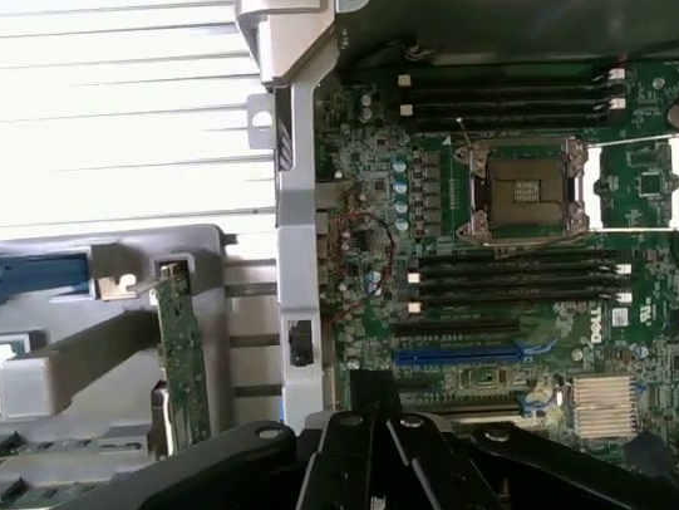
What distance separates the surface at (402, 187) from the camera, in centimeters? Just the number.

35.3

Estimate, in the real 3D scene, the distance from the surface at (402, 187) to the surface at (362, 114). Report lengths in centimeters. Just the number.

6.0

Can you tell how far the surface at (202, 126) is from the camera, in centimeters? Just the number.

36.4

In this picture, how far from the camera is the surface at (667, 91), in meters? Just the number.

0.363

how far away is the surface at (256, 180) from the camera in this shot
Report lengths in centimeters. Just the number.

36.8

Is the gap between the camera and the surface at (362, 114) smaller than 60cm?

yep

